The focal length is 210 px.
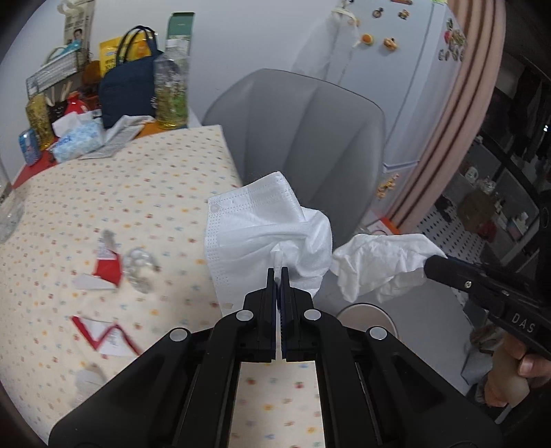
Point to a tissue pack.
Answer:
[79, 141]

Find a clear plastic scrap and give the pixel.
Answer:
[139,267]

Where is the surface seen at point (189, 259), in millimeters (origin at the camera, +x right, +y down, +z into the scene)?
(-101, 45, 231)

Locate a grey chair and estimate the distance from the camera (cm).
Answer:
(310, 138), 47.7 cm

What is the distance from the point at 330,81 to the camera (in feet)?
2.895

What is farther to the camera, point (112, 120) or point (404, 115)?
point (404, 115)

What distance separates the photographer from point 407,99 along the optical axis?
630 mm

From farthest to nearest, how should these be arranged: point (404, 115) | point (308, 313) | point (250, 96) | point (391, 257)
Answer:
point (404, 115), point (250, 96), point (391, 257), point (308, 313)

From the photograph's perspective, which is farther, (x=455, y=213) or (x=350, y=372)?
(x=455, y=213)

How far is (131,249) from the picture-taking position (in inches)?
8.69

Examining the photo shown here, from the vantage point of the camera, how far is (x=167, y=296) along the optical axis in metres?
0.195

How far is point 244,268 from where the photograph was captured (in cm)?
13.5

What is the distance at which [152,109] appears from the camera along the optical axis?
0.442 metres

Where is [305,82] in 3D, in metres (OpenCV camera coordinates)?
(0.077, -0.356, 0.460)

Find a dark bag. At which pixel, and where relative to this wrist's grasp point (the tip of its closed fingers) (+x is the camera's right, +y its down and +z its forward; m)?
(127,93), offset (-0.381, -0.364, 0.242)

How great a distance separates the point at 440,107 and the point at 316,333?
1260mm

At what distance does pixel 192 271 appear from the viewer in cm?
22.1

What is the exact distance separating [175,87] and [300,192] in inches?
16.08

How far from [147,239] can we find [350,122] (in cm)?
44.1

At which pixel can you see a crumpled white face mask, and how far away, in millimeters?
(255, 221), 133 millimeters

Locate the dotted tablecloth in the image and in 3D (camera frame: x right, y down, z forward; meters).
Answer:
(138, 193), at (-0.217, -0.043, 0.284)

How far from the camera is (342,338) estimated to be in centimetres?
6.3

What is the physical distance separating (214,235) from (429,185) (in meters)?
1.335
